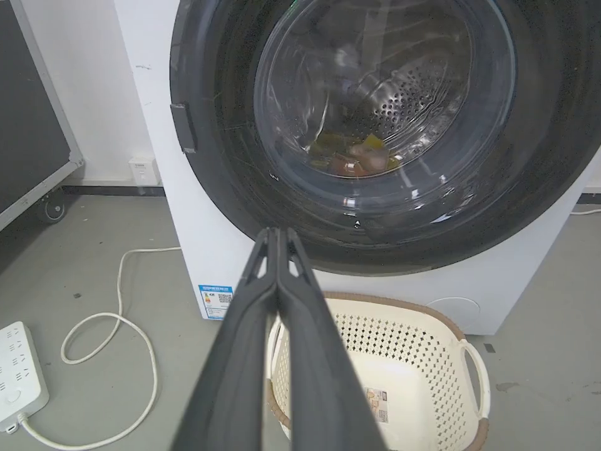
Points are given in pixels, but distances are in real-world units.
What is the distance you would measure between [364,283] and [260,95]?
1.208ft

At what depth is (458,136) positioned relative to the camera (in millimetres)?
416

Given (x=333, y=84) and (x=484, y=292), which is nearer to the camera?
(x=333, y=84)

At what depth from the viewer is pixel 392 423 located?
0.535 meters

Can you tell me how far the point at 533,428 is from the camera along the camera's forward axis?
53.7 cm

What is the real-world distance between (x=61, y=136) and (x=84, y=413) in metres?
0.878

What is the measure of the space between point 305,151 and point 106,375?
1.971ft

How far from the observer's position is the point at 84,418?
536 millimetres

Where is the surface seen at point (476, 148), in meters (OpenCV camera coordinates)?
(0.226, -0.099, 0.403)

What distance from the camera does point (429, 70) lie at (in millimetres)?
381

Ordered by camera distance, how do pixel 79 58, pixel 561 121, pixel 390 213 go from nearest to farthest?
pixel 561 121, pixel 390 213, pixel 79 58

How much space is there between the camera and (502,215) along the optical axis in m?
0.408

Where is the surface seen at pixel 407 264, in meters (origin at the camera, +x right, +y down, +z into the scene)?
(0.159, 0.058, 0.469)

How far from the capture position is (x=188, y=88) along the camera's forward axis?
349 millimetres

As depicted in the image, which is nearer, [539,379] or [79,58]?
[539,379]

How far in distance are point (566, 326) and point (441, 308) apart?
342 mm

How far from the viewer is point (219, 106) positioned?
36.9 centimetres

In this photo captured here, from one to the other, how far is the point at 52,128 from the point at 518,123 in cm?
122.5

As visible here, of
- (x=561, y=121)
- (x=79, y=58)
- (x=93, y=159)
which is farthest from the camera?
(x=93, y=159)

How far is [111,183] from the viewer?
3.712ft

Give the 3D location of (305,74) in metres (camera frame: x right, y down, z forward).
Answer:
(0.006, -0.193, 0.387)

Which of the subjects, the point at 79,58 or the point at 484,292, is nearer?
the point at 484,292

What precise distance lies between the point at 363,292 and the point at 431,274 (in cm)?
12.2
